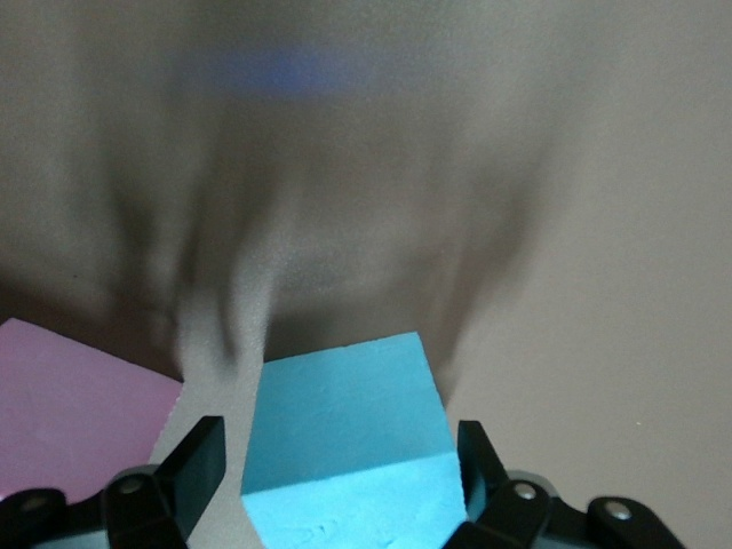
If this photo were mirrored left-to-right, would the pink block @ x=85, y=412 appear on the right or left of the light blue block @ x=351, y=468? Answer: Right.
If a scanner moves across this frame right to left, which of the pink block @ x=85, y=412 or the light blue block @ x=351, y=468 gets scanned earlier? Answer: The light blue block.
